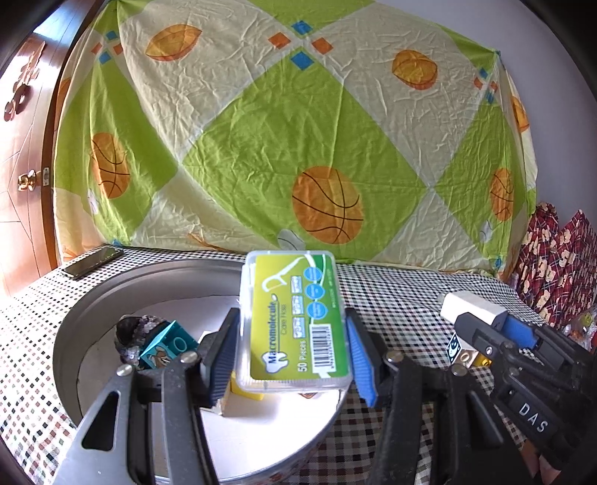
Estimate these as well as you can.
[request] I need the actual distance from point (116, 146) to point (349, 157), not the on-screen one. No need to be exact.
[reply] 20 inches
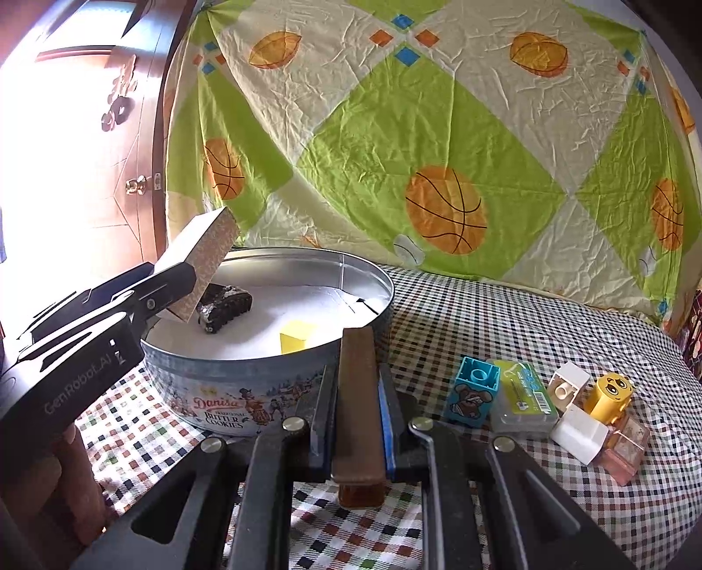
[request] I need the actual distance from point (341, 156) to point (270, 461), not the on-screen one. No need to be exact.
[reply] 20 inches
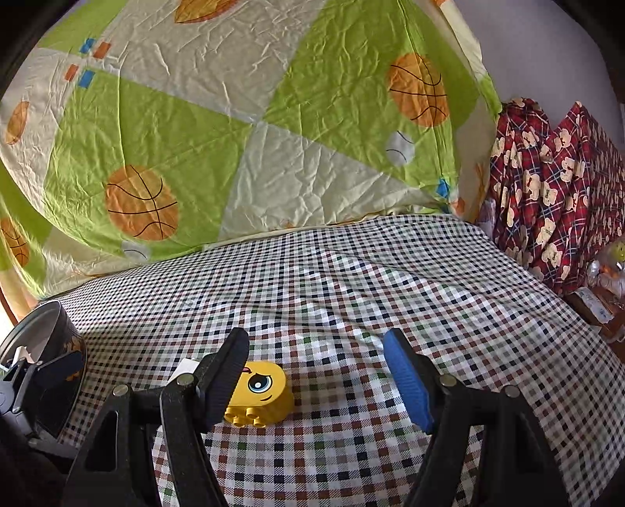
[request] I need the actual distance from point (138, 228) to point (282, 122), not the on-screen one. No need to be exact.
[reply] 13 inches
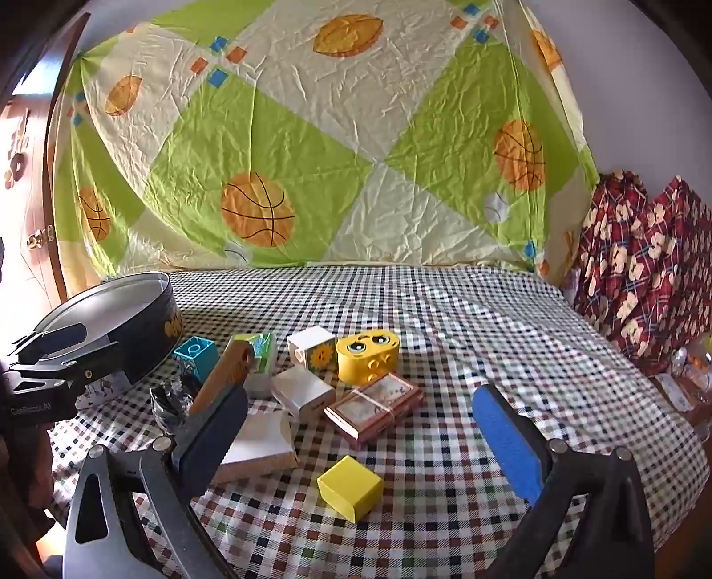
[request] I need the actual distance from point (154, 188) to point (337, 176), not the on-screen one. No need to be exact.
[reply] 17 inches
